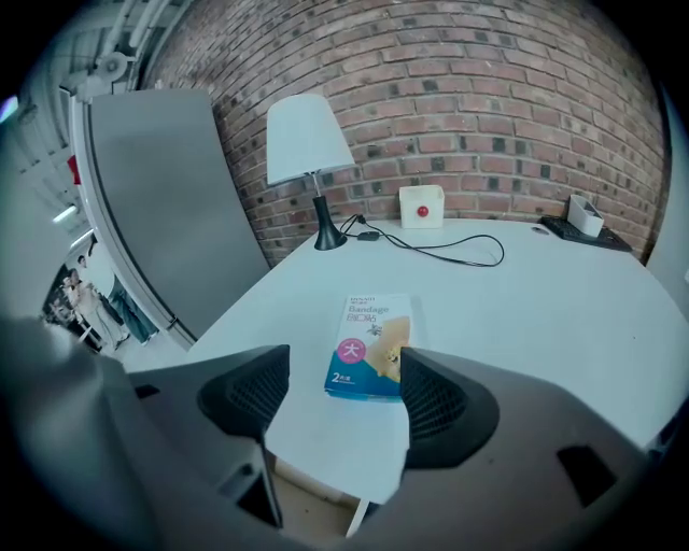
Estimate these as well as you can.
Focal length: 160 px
Q: If you measured from the camera, how much farther would the spot at [243, 177] be than the spot at [291, 306]?
A: Around 36.4 cm.
Q: How far is the spot at [297, 305] beyond the spot at [445, 341] as seen from the camera?
A: Around 11.3 cm.
Q: Now find how far the spot at [243, 177] is from the spot at [291, 306].
A: Around 73.3 cm.
Q: Work out how far the spot at [488, 273] is from the camera's viewpoint.
A: Around 23.3 cm.
